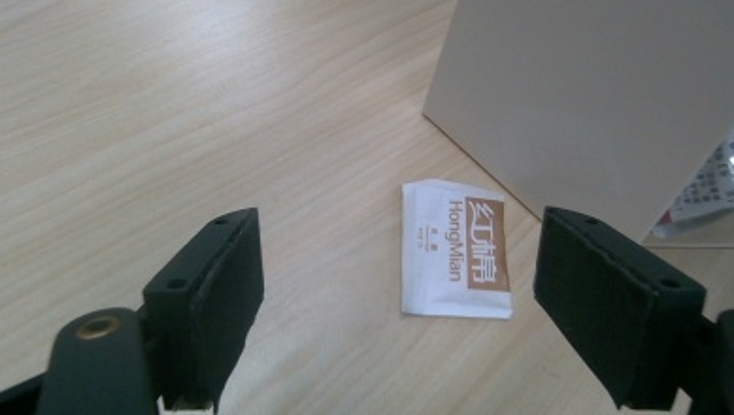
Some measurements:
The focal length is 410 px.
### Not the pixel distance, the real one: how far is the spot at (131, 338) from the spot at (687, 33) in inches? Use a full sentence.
The real-world distance between the spot at (131, 338) and the spot at (687, 33) is approximately 6.2 inches.

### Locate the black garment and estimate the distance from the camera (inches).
No black garment in view, so I can't say.

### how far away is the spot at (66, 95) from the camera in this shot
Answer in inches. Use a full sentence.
The depth of the spot at (66, 95) is 8.1 inches.

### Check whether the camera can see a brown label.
Yep.

